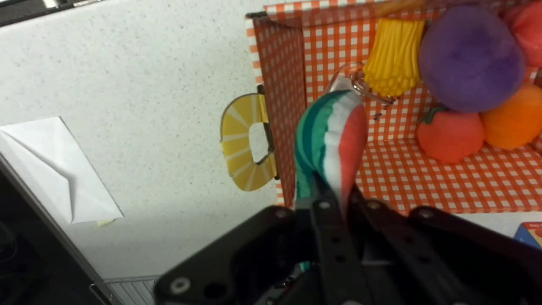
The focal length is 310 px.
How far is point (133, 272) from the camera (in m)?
0.524
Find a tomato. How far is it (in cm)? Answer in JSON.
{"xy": [451, 137], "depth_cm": 28.5}
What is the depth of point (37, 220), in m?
0.460
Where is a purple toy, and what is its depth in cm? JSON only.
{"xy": [471, 59], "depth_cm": 22.4}
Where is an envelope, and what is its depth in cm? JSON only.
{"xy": [87, 186], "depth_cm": 41.3}
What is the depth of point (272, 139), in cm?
24.4
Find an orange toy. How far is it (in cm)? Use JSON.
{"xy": [515, 117], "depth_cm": 26.4}
